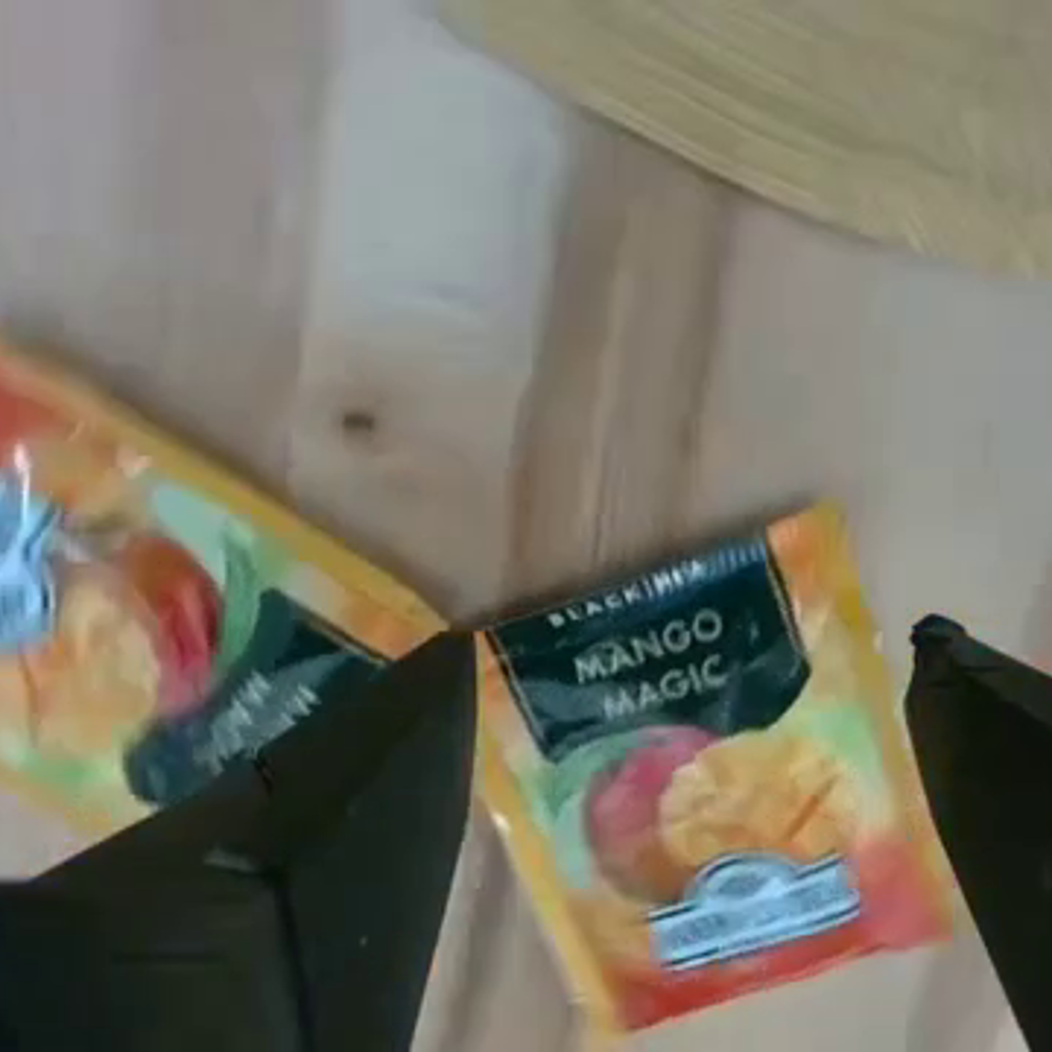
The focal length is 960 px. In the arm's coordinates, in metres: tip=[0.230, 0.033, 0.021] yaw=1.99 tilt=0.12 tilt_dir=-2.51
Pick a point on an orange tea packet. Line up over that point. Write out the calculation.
Orange tea packet: pixel (708, 767)
Spot straight below the gripper: (697, 592)
Offset right in the image ~ 0.003 m
Offset up in the image ~ -0.029 m
Image right, in the arm's axes = (cos(yaw), sin(yaw)) = (cos(1.99), sin(1.99)) = (-0.407, 0.913)
Image up, in the arm's axes = (-sin(yaw), cos(yaw)) = (-0.913, -0.407)
Move = offset right * image right + offset up * image up = 0.003 * (-0.407, 0.913) + (-0.029) * (-0.913, -0.407) = (0.025, 0.015) m
Goal = tip + move = (0.230, 0.033) + (0.025, 0.015) = (0.255, 0.048) m
Distance to move = sqrt(0.025**2 + 0.015**2) = 0.029 m
Lined up before the move (within 0.02 m)? 0.029 >= 0.02, so no
